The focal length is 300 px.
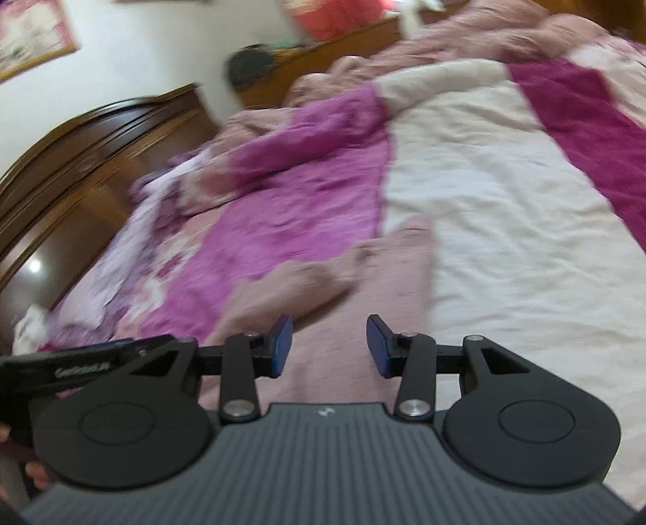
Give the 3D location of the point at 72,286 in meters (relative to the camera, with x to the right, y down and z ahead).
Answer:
(-0.903, 0.126, 0.769)

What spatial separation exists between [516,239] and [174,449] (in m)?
0.310

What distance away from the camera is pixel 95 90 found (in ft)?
3.449

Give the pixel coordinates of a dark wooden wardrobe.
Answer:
(69, 169)

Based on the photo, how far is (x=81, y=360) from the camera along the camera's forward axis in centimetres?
12.7

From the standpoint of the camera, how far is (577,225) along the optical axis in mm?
225

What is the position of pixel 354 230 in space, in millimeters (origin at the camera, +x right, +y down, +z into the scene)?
(35, -27, 400)

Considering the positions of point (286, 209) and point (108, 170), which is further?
point (108, 170)

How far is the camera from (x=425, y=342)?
0.291 feet

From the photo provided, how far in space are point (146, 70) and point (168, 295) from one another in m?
1.744

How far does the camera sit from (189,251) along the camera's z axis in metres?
0.626

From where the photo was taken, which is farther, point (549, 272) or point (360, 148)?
point (360, 148)

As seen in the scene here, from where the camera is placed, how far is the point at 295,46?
6.836 ft

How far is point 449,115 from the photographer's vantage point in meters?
0.469

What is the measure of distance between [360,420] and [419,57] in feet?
3.260

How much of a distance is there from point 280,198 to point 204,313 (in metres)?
0.293

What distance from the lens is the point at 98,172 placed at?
1041 mm
